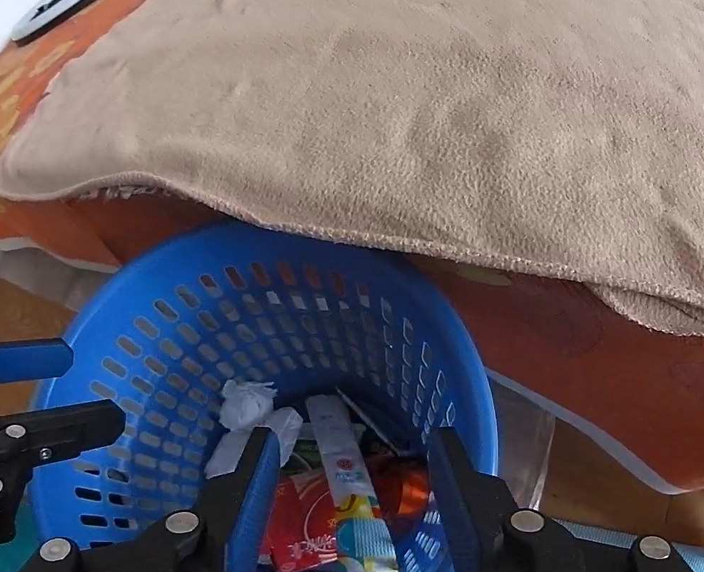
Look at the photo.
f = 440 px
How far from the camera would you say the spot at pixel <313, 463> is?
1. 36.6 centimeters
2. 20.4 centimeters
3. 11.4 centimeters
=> 1.
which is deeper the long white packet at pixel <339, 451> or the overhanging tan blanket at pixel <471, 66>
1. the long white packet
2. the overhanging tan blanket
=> 1.
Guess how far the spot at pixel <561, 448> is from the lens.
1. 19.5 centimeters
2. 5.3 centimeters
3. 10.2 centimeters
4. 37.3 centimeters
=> 4.
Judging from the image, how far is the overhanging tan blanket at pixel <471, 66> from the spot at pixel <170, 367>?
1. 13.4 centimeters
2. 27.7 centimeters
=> 2.
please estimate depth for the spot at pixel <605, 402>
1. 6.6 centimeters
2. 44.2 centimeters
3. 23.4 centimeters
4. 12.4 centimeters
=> 3.
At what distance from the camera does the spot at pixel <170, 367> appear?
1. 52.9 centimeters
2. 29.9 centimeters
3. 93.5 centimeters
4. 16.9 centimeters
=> 2.
